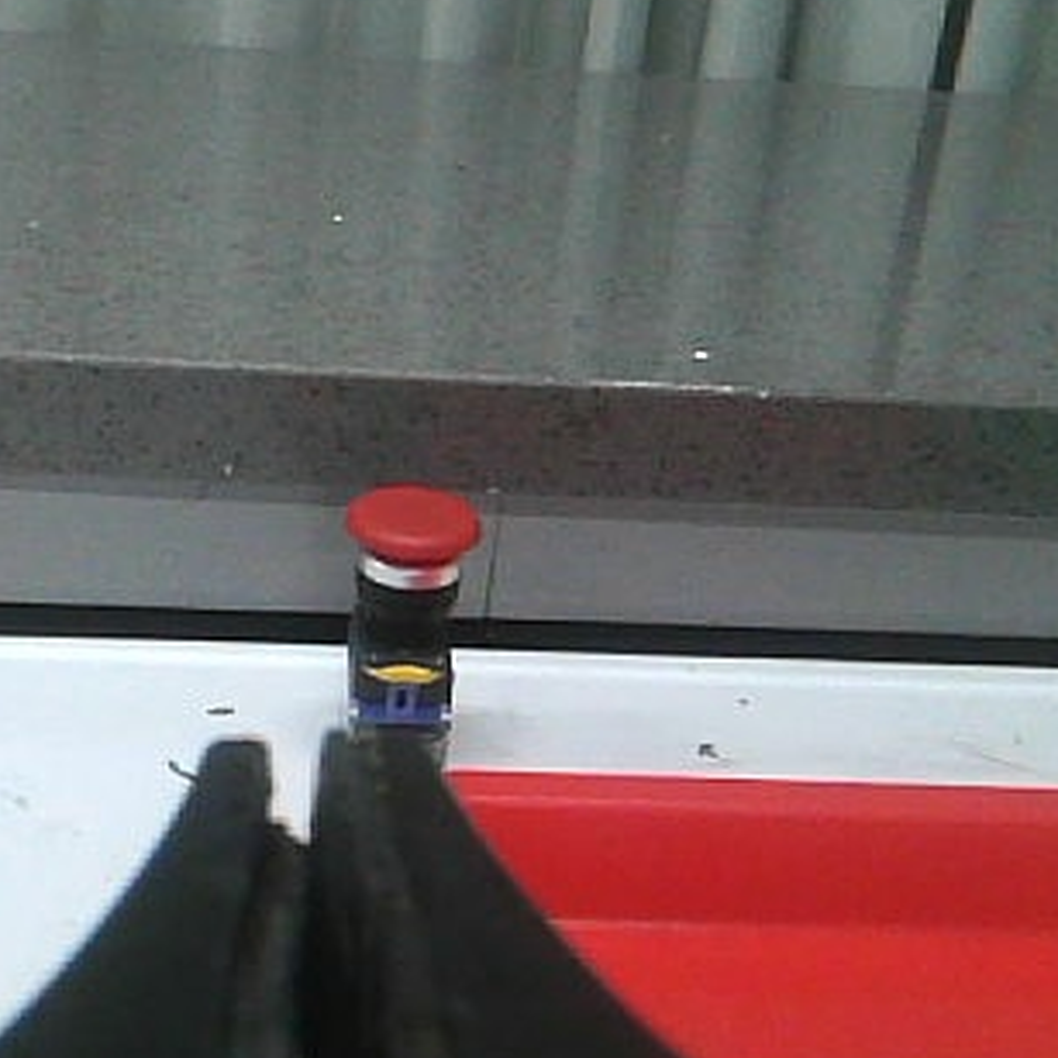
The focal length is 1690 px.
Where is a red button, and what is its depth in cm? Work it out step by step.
Pixel: (408, 525)
Edges: (346, 525), (480, 525)
Size in the image = 480 - 346 = 134 px
Physical size ~ 3.7 cm
Distance from the camera = focal length * physical size / size in the image = 1690 * 3.7 / 134 = 46.7 cm
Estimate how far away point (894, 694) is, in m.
0.557
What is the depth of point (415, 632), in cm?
47.1
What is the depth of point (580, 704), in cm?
53.5
